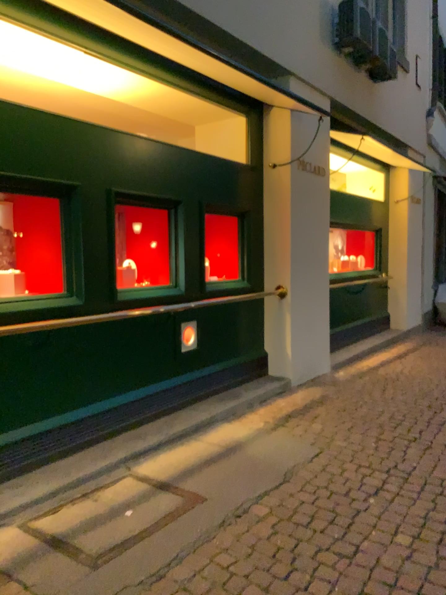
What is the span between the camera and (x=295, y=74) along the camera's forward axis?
15.8 feet

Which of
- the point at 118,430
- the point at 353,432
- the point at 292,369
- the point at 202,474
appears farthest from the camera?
the point at 292,369

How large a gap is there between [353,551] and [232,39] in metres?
3.73

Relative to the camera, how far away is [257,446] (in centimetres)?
342

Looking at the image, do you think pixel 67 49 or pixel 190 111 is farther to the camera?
pixel 190 111

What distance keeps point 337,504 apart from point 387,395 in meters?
2.28

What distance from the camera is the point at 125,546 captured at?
2238 millimetres

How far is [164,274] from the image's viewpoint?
411 centimetres

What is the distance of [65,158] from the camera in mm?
3117

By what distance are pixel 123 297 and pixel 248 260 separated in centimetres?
173

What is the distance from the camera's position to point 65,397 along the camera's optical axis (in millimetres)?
3188

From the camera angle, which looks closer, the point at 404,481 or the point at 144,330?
the point at 404,481

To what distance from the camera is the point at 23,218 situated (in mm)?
3441

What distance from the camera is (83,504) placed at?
2.61 m

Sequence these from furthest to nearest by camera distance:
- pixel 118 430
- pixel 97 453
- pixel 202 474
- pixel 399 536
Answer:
1. pixel 118 430
2. pixel 97 453
3. pixel 202 474
4. pixel 399 536

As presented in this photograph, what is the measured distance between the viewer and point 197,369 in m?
4.38

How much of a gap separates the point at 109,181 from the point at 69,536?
221cm

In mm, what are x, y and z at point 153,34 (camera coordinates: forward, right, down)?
(2984, -412, -1535)

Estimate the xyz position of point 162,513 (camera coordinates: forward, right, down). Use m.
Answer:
(2.52, -0.30, 1.13)

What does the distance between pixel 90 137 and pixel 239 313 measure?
2247mm

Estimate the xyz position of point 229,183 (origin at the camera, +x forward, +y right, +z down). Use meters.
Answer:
(4.69, 0.07, -1.01)

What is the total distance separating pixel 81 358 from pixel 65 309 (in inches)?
13.7
